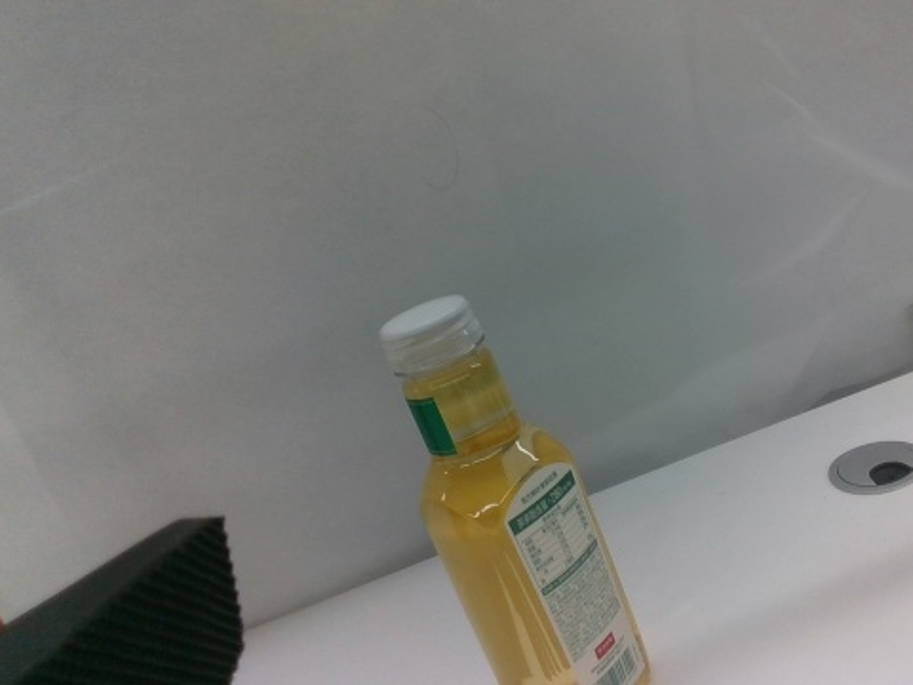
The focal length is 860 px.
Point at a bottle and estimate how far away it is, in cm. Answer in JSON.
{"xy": [508, 514], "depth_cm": 34.4}
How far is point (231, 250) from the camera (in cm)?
53.5
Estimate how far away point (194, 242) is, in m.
0.53
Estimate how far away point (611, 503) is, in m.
0.58
